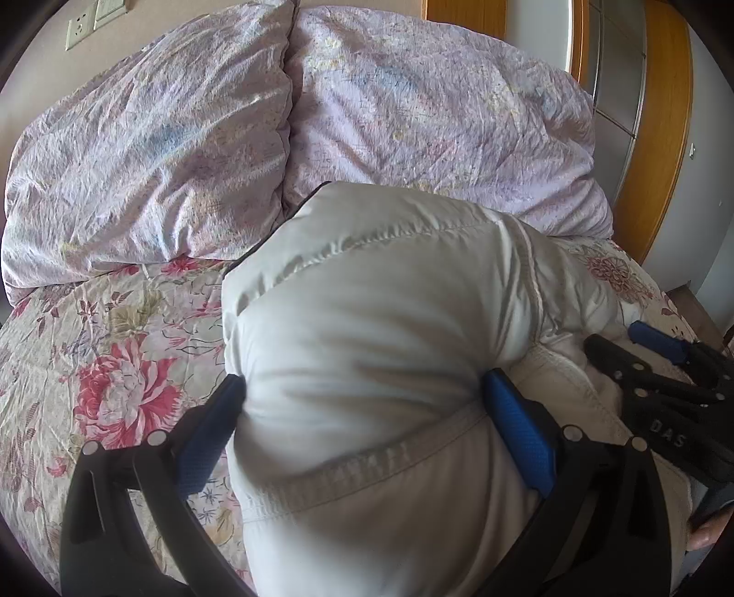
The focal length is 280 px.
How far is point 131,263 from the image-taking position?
0.25 m

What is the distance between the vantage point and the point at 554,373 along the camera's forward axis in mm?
103

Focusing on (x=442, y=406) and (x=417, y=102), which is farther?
(x=417, y=102)

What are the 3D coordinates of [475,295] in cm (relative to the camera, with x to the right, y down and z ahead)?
(4.4, -0.1, 10.6)

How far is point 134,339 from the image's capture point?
18.6cm

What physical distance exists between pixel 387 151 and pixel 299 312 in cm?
25.1

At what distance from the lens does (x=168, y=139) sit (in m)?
0.22

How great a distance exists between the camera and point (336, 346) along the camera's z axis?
8.9cm

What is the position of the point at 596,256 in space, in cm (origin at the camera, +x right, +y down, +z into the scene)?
(36.8, -7.0, 33.4)

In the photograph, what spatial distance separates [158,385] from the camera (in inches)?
6.33

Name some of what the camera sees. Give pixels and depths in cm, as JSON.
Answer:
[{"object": "puffy cream jacket", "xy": [367, 349], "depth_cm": 8.8}]

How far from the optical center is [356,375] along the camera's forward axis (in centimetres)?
8.5

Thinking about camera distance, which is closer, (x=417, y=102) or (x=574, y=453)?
(x=574, y=453)

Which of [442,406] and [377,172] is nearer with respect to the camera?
[442,406]

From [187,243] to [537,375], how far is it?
1.063 feet

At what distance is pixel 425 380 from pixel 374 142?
0.27 m

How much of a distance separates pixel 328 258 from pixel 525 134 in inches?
13.14

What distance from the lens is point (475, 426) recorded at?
0.302 feet
